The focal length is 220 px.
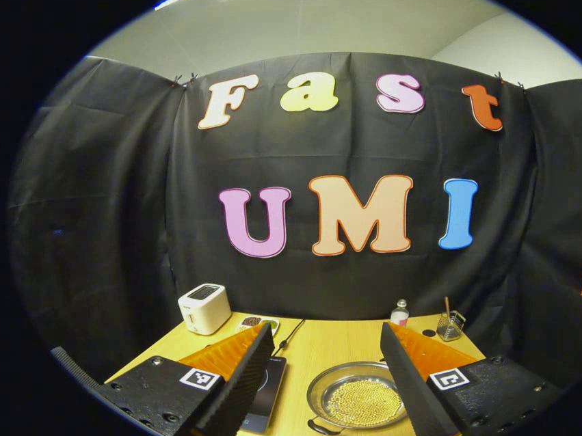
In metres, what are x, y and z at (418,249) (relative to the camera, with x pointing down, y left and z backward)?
(0.119, -0.420, -0.632)

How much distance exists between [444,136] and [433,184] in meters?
0.204

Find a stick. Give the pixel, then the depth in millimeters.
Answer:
(447, 304), 540 millimeters

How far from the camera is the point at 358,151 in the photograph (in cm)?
65.2

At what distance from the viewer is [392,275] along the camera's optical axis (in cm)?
66.8

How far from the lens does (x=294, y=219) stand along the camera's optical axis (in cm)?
73.6

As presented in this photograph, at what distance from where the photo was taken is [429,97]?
1.810 feet

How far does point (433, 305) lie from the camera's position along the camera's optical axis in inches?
25.15

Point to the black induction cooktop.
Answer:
(265, 396)

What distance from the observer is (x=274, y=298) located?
0.805 meters

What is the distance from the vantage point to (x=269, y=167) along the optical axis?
0.746 m

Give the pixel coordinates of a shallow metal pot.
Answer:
(359,400)

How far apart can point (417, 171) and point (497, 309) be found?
2.499 ft

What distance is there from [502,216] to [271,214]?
85.7 centimetres

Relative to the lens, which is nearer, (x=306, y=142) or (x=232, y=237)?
(x=306, y=142)

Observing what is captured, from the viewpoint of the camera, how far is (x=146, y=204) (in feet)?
2.741

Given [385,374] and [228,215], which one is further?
[228,215]

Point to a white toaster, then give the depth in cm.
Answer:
(205, 309), 67.8 cm

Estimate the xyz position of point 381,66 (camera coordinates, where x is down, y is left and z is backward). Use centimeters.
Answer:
(-68.0, -30.8, -59.9)

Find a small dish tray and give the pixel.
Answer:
(257, 320)

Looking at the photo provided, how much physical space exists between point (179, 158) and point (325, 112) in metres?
0.663

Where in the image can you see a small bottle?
(400, 314)

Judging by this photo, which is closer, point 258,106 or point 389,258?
point 389,258
